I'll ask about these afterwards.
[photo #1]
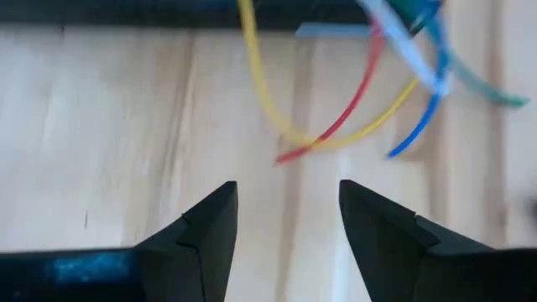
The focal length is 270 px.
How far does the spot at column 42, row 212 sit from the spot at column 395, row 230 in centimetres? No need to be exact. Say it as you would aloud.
twenty-seven centimetres
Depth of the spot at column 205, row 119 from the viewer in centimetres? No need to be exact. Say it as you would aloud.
twenty-three centimetres
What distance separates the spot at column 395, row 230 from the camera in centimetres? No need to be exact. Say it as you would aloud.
seven centimetres
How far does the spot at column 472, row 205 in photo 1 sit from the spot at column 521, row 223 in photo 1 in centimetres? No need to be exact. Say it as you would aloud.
four centimetres
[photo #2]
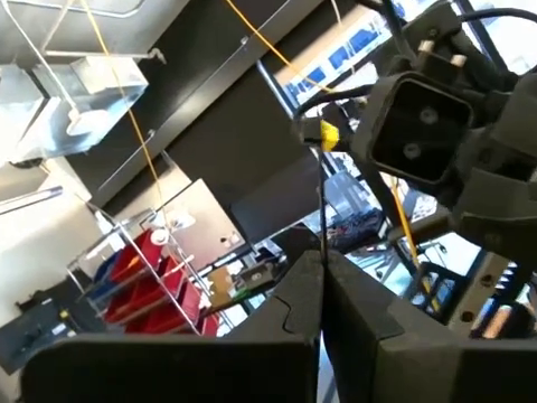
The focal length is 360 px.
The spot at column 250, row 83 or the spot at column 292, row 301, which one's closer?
the spot at column 292, row 301
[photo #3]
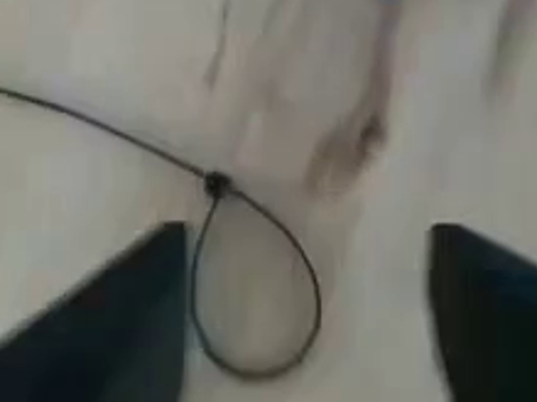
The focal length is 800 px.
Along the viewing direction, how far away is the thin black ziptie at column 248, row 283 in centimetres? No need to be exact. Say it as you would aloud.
twenty-two centimetres
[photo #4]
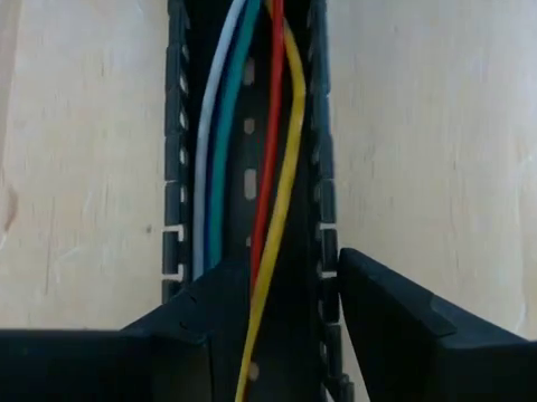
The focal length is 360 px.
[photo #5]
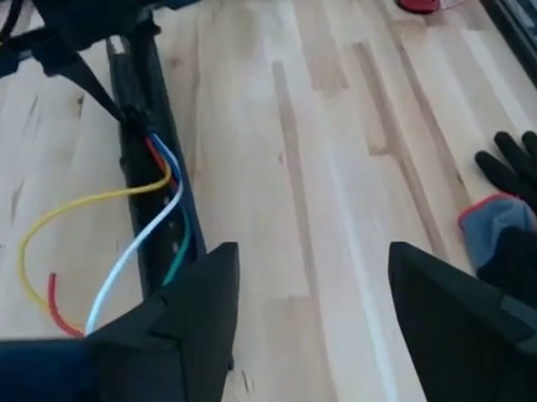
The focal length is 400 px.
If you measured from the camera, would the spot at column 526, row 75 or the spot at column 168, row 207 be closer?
the spot at column 168, row 207
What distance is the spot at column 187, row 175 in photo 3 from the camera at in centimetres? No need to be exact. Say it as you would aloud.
twenty-two centimetres
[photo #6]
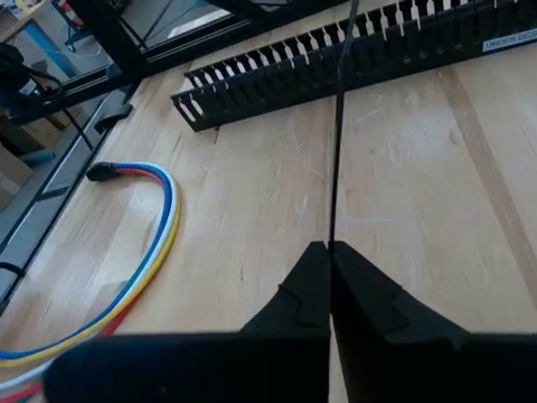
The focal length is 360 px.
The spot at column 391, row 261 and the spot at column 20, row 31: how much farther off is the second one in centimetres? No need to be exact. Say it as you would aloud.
two hundred seventy centimetres
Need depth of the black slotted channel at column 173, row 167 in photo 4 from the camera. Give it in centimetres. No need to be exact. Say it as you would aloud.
thirteen centimetres
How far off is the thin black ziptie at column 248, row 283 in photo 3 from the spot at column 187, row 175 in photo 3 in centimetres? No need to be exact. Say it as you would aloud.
three centimetres
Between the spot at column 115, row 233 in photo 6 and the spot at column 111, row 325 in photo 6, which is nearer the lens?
the spot at column 111, row 325 in photo 6
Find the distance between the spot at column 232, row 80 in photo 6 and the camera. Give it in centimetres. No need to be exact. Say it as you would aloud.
thirty-six centimetres
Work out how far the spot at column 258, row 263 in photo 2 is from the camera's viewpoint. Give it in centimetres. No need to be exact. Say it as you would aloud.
two hundred sixty centimetres
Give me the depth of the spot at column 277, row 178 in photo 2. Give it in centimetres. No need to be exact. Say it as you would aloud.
three hundred seventy-two centimetres
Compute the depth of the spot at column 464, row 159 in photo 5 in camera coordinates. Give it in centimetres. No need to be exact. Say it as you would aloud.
forty-one centimetres
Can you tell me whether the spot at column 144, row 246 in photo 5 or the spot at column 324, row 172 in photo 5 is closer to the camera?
the spot at column 144, row 246 in photo 5
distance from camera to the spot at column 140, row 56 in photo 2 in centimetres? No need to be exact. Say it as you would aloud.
three hundred eighty-three centimetres
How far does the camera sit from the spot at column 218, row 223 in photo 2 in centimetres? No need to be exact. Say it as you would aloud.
three hundred ninety centimetres
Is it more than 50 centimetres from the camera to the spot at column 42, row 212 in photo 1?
no
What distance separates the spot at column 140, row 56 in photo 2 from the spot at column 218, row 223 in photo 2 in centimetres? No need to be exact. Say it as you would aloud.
one hundred ninety-one centimetres
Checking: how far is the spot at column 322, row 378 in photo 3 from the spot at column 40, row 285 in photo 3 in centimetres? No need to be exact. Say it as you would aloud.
eight centimetres
